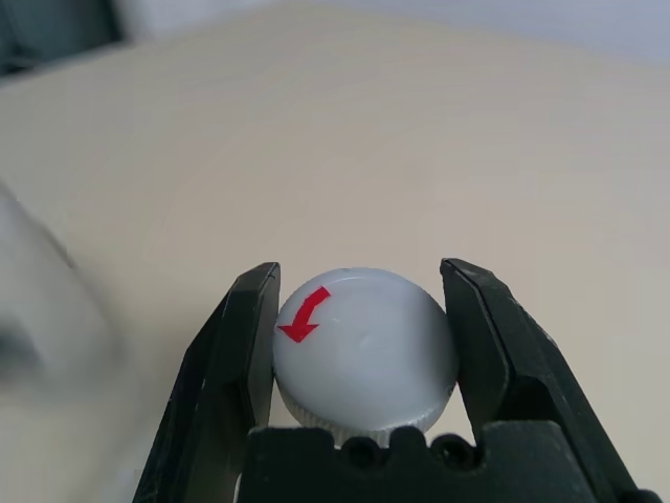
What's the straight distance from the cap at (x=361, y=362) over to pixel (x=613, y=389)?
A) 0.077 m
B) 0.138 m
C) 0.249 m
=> C) 0.249 m
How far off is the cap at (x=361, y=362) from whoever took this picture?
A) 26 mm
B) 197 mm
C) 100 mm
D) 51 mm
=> C) 100 mm
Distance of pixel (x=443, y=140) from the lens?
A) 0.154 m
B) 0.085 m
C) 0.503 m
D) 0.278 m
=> C) 0.503 m
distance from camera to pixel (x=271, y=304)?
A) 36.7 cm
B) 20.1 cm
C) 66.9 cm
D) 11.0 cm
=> D) 11.0 cm
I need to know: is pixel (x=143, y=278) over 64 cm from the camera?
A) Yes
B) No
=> B) No
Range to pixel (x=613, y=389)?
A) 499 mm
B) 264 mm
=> B) 264 mm
